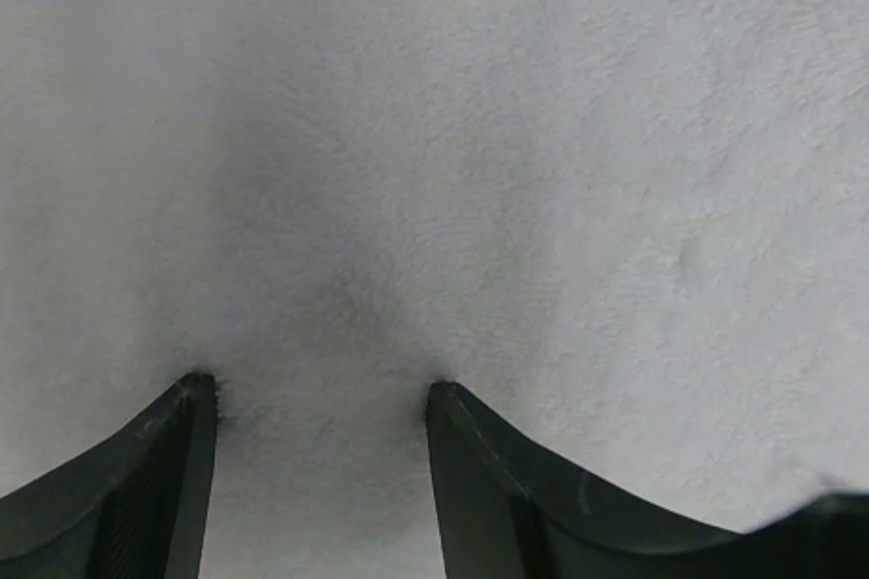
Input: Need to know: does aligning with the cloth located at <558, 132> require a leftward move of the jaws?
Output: nope
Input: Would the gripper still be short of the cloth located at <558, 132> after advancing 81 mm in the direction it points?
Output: nope
